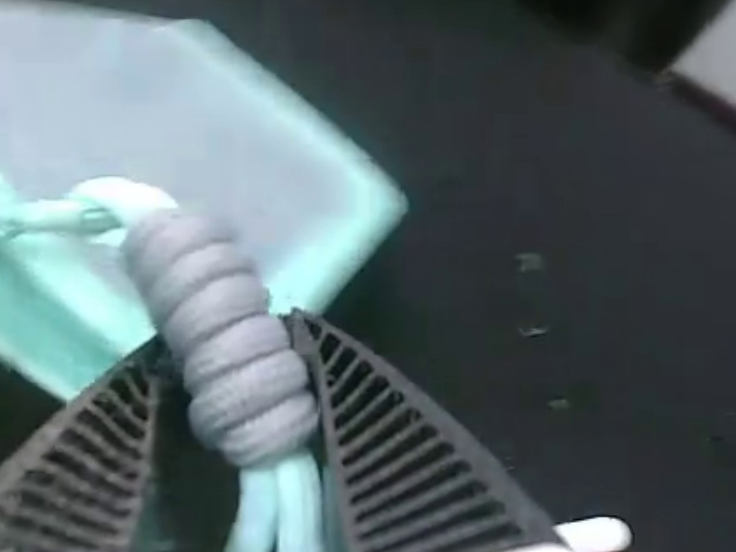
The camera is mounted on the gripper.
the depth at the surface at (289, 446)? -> 110 millimeters.
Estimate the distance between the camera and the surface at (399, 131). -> 355 millimeters.
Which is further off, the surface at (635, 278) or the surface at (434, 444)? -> The surface at (635, 278).
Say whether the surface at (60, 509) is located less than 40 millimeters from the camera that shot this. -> No.
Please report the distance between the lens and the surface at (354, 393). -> 112 millimeters.
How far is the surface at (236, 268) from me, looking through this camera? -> 119 millimeters.
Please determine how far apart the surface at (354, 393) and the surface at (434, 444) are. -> 16 millimeters.
